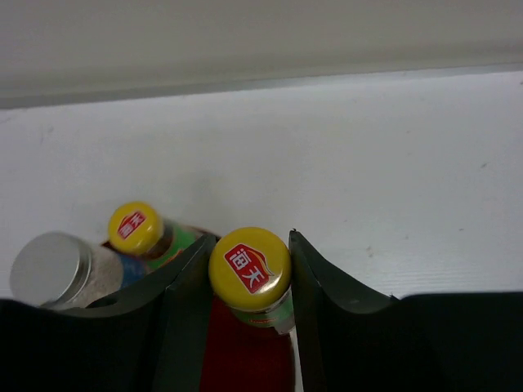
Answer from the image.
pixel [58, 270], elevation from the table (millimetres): 153
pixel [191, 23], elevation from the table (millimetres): 95
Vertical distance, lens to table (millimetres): 372
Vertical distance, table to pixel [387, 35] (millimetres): 50
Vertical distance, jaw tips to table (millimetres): 229
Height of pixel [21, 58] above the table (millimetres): 66
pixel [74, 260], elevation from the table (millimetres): 153
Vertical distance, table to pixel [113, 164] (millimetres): 0
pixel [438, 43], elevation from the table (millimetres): 31
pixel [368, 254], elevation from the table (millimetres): 0
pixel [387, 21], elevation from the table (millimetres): 74
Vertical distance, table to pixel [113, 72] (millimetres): 21
